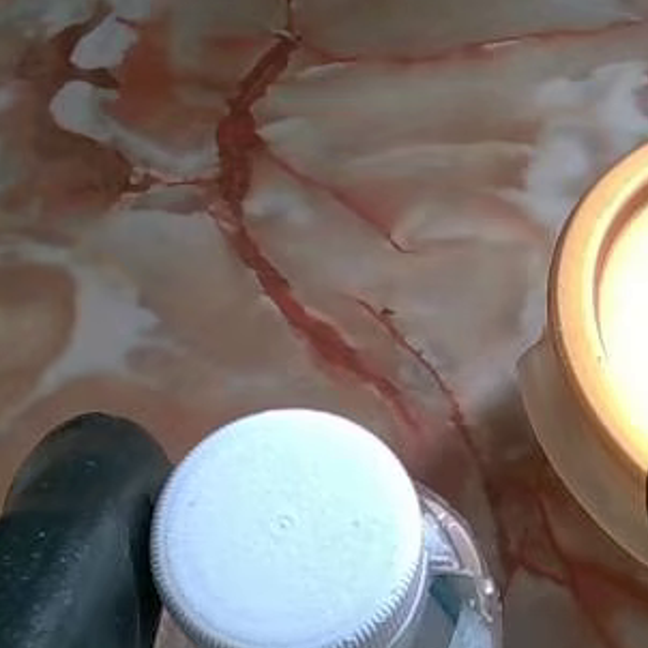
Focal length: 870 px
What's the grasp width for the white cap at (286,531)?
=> 2.8 cm or so.
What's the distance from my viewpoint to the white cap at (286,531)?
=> Roughly 8.7 cm from the viewpoint.
